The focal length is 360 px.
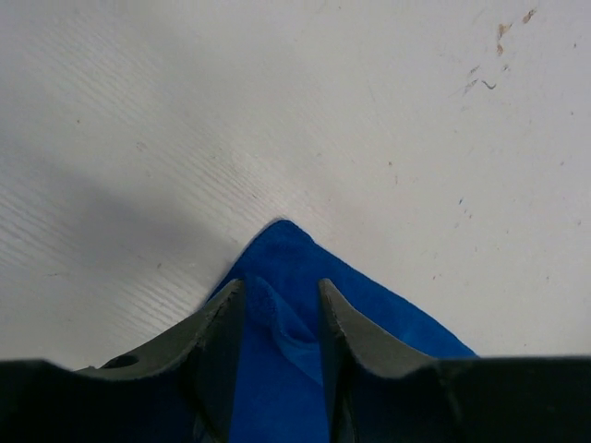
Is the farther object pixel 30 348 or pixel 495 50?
pixel 495 50

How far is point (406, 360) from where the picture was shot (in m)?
0.07

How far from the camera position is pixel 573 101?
32.4cm

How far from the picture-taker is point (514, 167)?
0.30 metres

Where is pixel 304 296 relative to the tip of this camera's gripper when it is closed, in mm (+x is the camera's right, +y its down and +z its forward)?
(10, 22, 82)

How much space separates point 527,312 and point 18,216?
0.41 metres

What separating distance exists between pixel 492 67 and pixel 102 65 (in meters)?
0.27

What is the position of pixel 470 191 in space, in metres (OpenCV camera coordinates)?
(0.134, -0.026, 0.284)

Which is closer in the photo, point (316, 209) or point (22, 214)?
point (22, 214)

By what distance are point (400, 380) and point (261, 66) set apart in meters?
0.19

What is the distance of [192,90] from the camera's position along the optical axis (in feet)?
0.60

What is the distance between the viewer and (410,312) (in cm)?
27.5

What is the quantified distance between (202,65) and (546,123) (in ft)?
0.97

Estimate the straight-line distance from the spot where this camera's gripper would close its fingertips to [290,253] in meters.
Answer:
0.07

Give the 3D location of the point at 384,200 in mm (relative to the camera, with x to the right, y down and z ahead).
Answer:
(57, -16, 248)

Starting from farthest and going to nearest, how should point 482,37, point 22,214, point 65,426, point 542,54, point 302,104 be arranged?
point 542,54, point 482,37, point 302,104, point 22,214, point 65,426

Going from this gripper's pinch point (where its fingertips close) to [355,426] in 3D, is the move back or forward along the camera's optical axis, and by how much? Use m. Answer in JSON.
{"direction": "back", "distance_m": 0.088}

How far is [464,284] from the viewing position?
30.0cm

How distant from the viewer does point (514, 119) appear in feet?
0.96

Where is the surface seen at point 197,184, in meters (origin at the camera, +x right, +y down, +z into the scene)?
(-0.055, -0.021, 0.191)

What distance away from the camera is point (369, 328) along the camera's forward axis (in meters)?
0.09

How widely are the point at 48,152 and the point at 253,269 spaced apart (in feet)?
0.38

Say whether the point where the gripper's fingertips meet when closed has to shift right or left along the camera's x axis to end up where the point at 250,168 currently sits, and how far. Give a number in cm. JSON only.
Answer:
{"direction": "left", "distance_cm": 2.0}

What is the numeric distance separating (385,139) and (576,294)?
312mm

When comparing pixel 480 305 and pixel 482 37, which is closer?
pixel 482 37

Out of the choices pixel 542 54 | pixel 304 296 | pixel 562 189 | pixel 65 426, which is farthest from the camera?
pixel 562 189

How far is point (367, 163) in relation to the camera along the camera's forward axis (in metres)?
0.24
